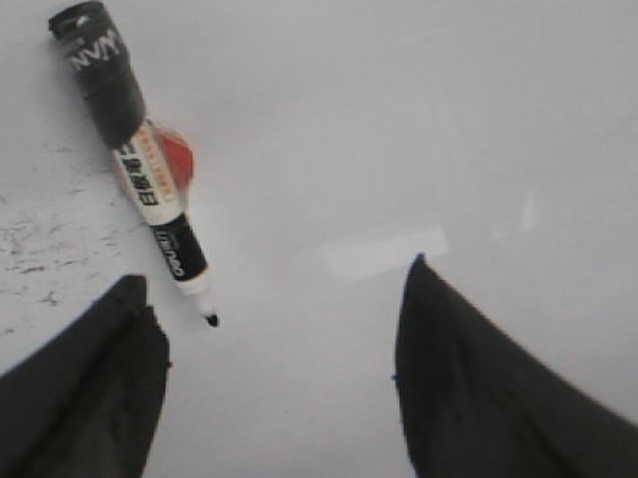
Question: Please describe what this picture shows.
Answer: The picture shows a black-and-white marker lying on a pale, glossy surface with a small red object partly visible beneath it, while two dark, blurred gripper fingers extend into view from the bottom corners.

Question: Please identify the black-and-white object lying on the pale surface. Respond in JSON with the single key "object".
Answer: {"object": "marker"}

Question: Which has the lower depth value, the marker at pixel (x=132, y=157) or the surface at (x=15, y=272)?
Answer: That's the marker at pixel (x=132, y=157).

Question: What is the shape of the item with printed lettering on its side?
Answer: Long, slender cylinder

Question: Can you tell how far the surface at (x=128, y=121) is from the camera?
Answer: Its depth is about 23.9 cm.

